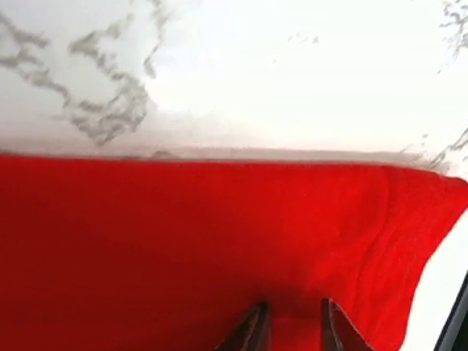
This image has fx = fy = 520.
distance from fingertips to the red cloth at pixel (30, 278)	7.1cm
